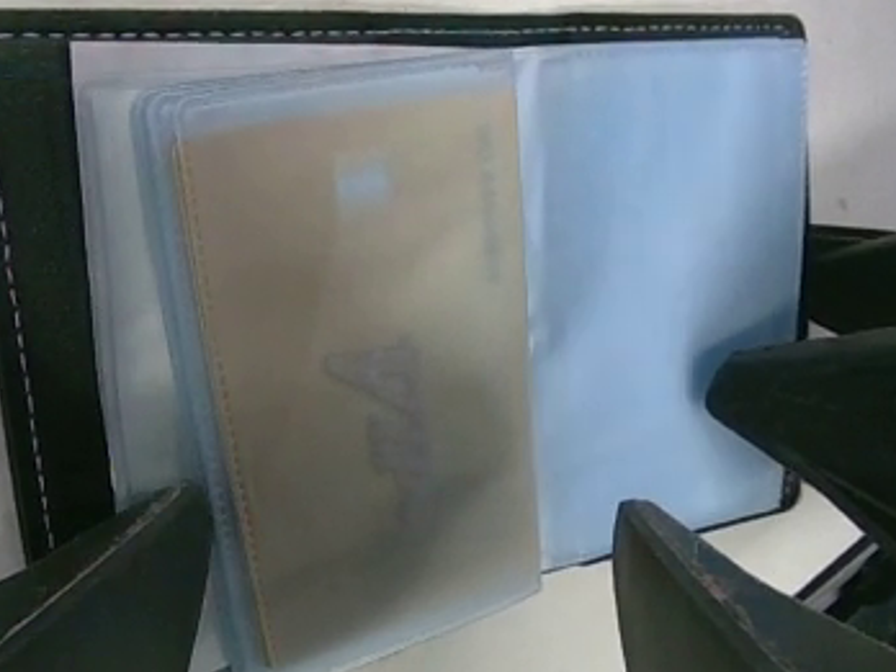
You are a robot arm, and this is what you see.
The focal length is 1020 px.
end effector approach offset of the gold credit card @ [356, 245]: 3.0 centimeters
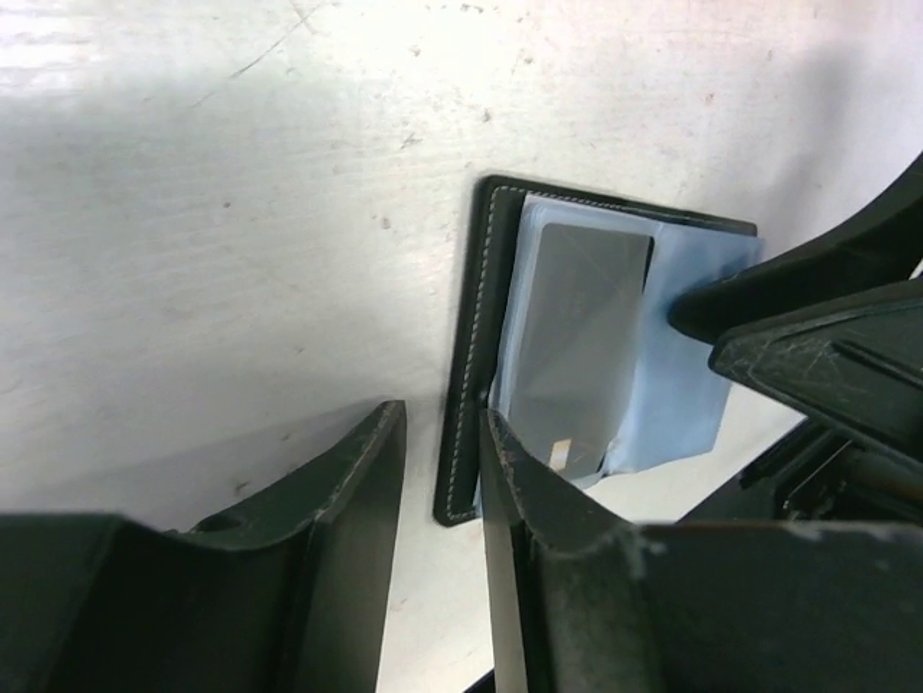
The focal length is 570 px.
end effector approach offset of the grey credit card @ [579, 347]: 3.2 centimeters
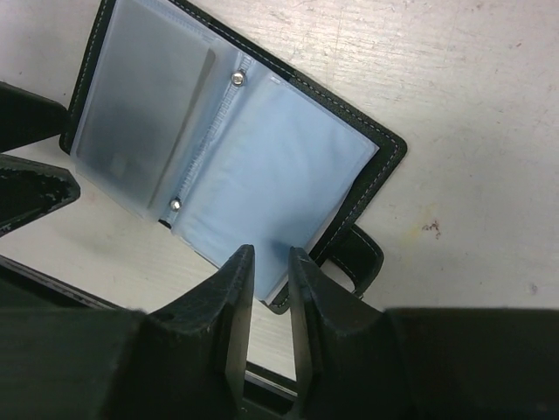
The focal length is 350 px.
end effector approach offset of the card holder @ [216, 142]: 4.4 centimeters
